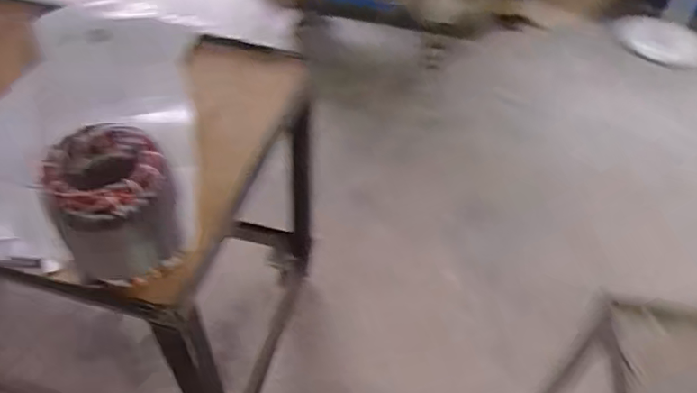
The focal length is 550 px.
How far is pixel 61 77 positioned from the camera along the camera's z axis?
3.647 ft

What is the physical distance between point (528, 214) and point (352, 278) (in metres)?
0.67

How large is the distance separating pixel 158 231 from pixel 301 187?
2.617 ft

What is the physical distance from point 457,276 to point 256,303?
71.4 centimetres

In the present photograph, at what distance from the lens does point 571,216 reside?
75.51 inches

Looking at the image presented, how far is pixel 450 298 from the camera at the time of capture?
188.5cm

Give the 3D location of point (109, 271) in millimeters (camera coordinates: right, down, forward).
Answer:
(-315, 99, 729)

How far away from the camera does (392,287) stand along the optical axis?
1.88m

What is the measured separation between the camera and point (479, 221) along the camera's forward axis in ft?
6.58

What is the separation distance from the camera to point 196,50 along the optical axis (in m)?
1.18

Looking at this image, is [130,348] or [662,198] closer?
[130,348]

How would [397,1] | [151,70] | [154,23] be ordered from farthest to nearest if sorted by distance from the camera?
[397,1] > [154,23] > [151,70]

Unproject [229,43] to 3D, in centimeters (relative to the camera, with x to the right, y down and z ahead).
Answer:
(-24.8, -31.7, 114.8)

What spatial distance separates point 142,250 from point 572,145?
5.290ft

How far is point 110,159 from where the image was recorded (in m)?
0.70

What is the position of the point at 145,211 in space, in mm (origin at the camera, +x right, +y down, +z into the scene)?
(-254, 19, 691)

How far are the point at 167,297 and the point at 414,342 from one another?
119.3 centimetres

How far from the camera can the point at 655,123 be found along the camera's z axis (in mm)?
1816

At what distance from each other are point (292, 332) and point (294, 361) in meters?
0.09

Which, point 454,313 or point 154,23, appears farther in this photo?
point 454,313

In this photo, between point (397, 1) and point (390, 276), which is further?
point (397, 1)

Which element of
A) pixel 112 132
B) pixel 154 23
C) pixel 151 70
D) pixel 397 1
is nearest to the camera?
pixel 112 132

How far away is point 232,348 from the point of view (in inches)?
63.07
